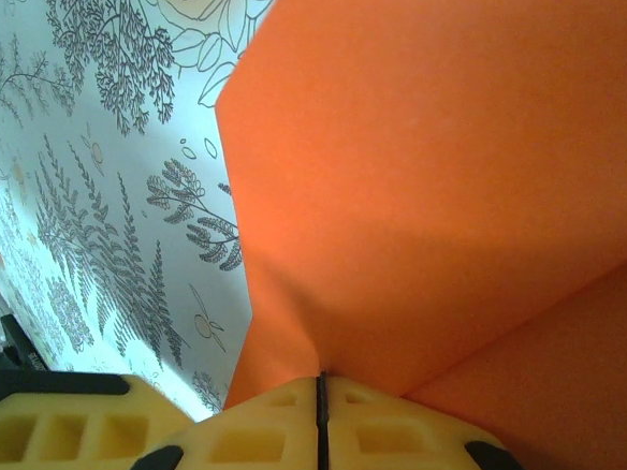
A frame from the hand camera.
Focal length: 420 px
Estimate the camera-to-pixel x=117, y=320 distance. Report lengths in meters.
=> about 0.187 metres
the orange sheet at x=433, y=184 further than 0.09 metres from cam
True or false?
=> false
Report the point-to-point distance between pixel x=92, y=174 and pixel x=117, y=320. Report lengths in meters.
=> about 0.068 metres
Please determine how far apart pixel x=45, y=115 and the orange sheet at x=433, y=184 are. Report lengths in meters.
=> about 0.179 metres
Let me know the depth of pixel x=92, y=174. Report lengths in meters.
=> about 0.157 metres
